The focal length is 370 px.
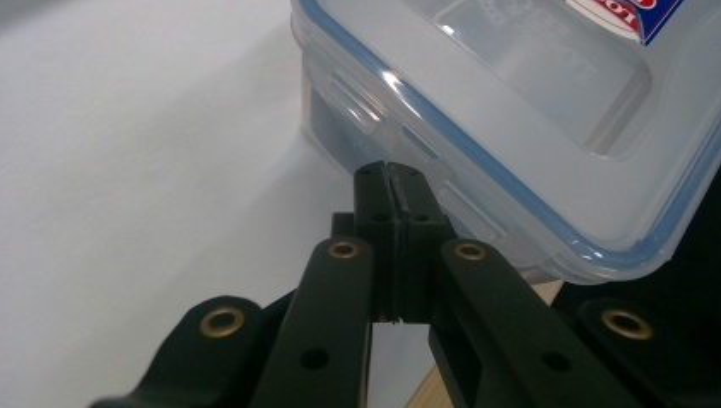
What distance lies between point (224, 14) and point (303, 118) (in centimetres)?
7.0

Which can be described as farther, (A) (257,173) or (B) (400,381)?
(A) (257,173)

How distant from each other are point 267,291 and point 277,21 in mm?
133

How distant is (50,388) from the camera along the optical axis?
0.367ft

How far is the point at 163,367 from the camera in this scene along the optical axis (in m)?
0.052

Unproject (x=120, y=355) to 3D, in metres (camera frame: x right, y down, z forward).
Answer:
(-0.077, 0.049, 0.118)

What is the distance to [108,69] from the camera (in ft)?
0.518

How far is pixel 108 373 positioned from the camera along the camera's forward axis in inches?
4.56

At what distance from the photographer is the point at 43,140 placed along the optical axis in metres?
0.141

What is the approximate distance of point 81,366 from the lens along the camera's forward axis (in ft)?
0.378

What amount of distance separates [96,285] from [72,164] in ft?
0.162

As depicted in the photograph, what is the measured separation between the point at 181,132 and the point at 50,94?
2.14 inches

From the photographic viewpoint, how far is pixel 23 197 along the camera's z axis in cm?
13.2

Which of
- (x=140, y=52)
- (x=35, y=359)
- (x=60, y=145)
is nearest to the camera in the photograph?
(x=35, y=359)

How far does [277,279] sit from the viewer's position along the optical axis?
0.135 metres

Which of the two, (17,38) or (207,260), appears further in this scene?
(17,38)

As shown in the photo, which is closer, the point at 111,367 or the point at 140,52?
the point at 111,367

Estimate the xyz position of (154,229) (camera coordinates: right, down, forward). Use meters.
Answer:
(-0.075, 0.009, 0.135)

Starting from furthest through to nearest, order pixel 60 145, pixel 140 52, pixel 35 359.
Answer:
pixel 140 52 > pixel 60 145 > pixel 35 359

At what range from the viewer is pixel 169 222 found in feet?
0.450

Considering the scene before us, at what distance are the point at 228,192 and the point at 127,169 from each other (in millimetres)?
39

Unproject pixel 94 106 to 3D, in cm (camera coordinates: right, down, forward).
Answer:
(-10.9, -4.0, 15.0)
